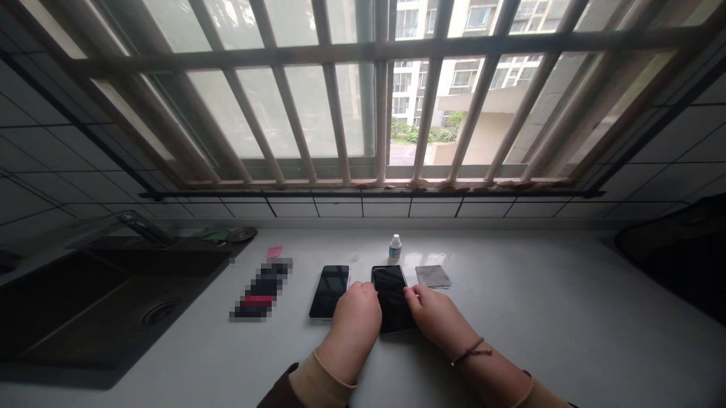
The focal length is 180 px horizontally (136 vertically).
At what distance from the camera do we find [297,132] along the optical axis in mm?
443

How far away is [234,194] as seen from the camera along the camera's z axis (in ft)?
1.90

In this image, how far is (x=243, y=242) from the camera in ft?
1.95

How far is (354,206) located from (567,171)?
0.61m

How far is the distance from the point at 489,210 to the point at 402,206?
0.28 m

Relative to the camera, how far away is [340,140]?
1.465 ft

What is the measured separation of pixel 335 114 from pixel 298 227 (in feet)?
1.52

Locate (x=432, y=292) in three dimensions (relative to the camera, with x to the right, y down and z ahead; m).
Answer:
(0.122, 0.223, 0.348)

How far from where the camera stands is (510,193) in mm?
524

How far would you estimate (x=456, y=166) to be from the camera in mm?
491

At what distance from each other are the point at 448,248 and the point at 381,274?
0.22m

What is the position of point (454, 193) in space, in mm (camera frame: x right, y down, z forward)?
(252, -43, 532)

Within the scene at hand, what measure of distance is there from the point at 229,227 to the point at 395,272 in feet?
1.97

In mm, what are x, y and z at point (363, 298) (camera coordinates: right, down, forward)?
(-8, 219, 320)

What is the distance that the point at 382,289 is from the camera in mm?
426

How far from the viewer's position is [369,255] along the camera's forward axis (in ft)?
1.71

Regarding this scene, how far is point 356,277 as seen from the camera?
0.46m
